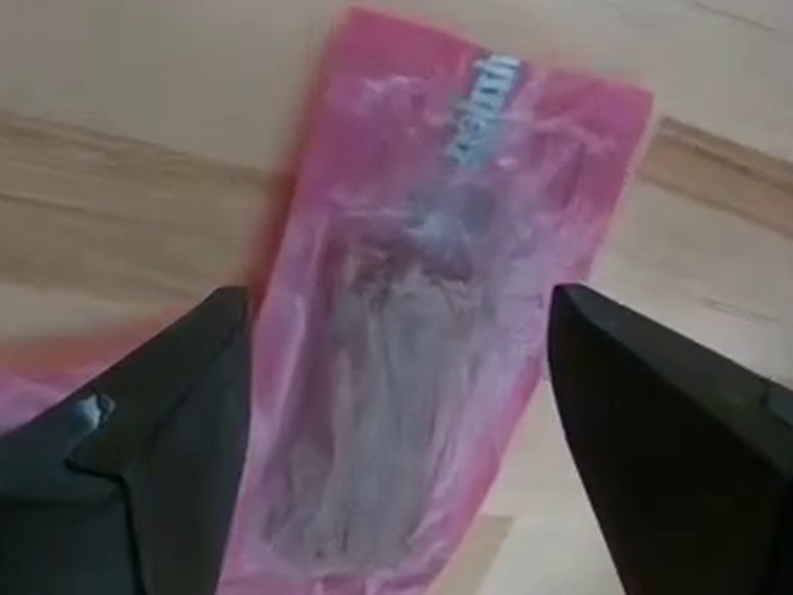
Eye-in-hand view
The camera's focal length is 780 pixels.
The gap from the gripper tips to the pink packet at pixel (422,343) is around 0.028 m.
